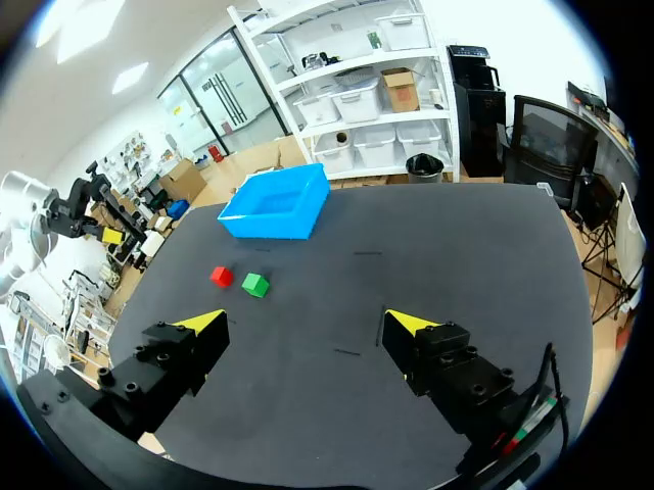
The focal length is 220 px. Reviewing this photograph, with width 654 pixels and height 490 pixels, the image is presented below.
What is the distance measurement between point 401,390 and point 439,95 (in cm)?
156.4

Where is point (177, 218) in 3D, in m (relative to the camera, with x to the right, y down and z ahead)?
(-2.154, -0.303, 2.900)

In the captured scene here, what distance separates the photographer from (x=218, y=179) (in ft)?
10.612

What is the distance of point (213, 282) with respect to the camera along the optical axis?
44.0cm

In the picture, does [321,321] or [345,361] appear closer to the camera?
[345,361]

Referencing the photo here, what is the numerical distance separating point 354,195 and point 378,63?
1.471 metres

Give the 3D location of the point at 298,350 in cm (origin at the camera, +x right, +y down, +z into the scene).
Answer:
(-2.2, 15.7, 27.2)

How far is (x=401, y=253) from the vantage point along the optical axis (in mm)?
317

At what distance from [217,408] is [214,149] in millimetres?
4541

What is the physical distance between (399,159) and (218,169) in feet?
10.875

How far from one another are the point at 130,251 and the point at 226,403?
378.1 cm

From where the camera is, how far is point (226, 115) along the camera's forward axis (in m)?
3.360

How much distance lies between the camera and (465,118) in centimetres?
106.7

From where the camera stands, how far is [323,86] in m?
1.536

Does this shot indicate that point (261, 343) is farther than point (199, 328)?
Yes

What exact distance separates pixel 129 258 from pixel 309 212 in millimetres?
3840

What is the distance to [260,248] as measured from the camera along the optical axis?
45.6 centimetres

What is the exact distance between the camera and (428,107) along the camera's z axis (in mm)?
1040

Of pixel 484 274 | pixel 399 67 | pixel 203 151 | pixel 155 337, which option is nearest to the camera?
pixel 155 337

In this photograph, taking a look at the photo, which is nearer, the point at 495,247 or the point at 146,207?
the point at 495,247

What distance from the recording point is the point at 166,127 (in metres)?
3.501

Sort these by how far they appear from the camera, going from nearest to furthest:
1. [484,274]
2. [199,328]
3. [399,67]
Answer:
1. [199,328]
2. [484,274]
3. [399,67]

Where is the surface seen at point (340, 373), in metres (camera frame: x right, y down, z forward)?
(0.033, 0.169, 0.231)
